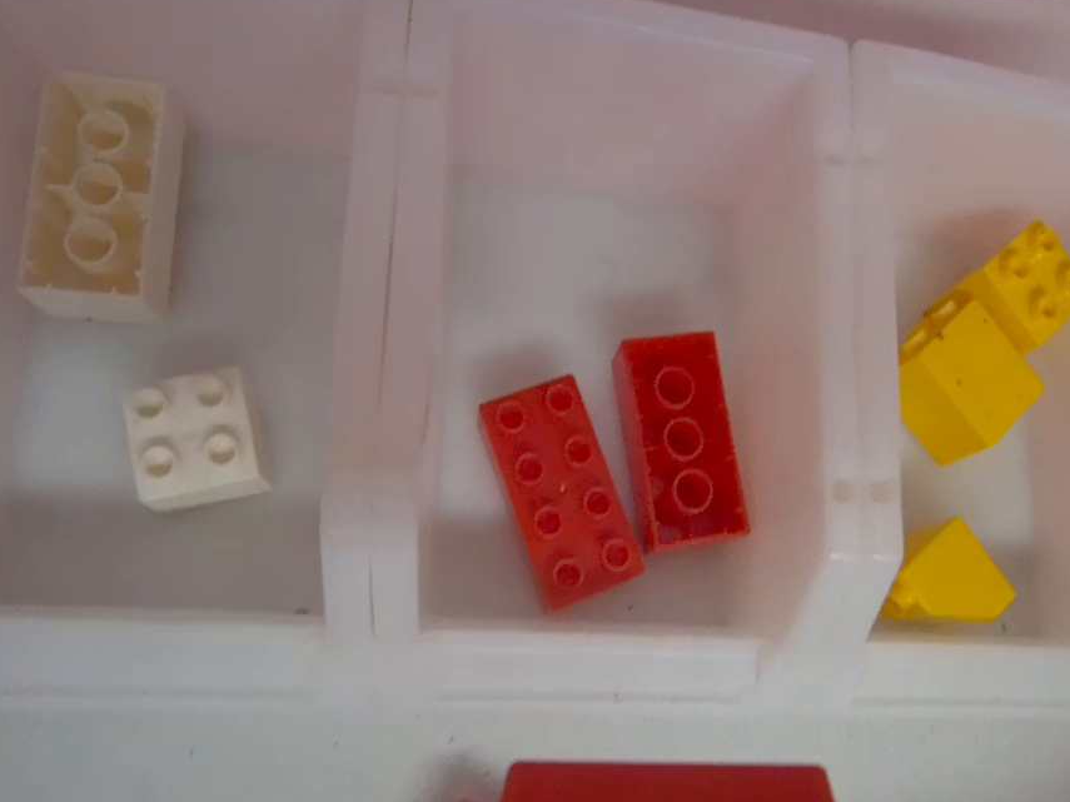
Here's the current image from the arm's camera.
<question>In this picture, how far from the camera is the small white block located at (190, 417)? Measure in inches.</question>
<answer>9.5 inches.</answer>
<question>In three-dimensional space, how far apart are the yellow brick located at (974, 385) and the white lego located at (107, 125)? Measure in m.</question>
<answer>0.279 metres.</answer>
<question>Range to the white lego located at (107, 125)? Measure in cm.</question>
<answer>24.6 centimetres.</answer>
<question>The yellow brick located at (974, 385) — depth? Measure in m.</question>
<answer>0.285 metres.</answer>
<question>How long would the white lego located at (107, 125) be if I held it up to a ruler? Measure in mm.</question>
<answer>67 millimetres.</answer>
